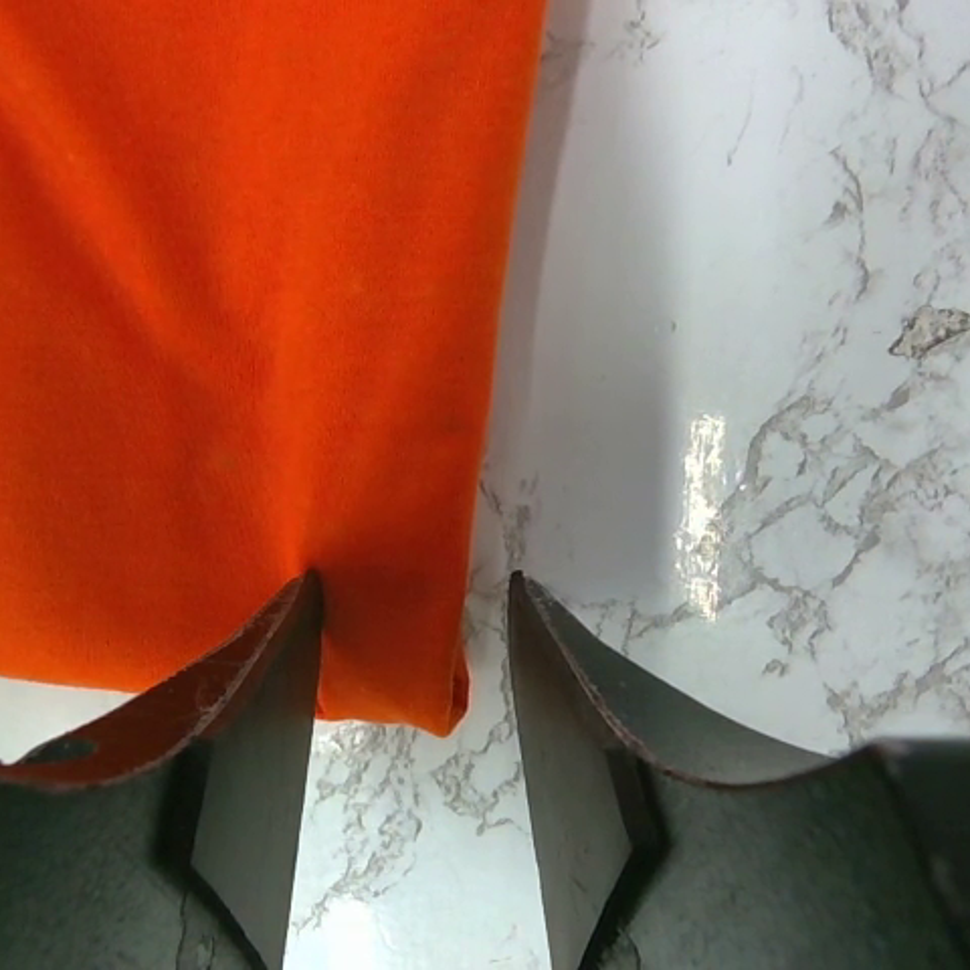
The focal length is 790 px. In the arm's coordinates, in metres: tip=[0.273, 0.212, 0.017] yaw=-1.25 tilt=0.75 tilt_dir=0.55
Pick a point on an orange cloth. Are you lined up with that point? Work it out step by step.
Orange cloth: pixel (142, 273)
Going straight down, the gripper lands at: (414, 596)
Gap right in the picture ~ -0.047 m
Gap up in the picture ~ 0.060 m
Picture right, in the arm's axes = (cos(yaw), sin(yaw)) = (cos(-1.25), sin(-1.25)) = (0.315, -0.949)
Picture up, in the arm's axes = (-sin(yaw), cos(yaw)) = (0.949, 0.315)
Move = gap right * picture right + gap up * picture up = -0.047 * (0.315, -0.949) + 0.060 * (0.949, 0.315) = (0.042, 0.064) m
New position = tip + move = (0.273, 0.212) + (0.042, 0.064) = (0.315, 0.276) m
Distance to move = sqrt(0.042**2 + 0.064**2) = 0.077 m
Lined up (within 0.02 m)? 0.077 >= 0.02, so no
